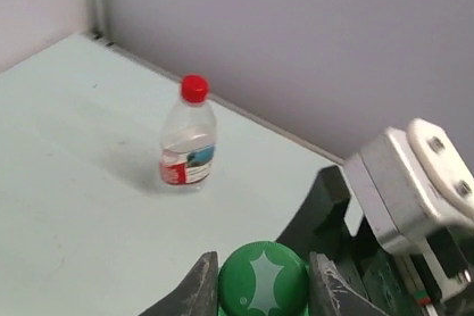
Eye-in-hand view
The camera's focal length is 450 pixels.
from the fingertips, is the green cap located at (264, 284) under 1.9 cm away No.
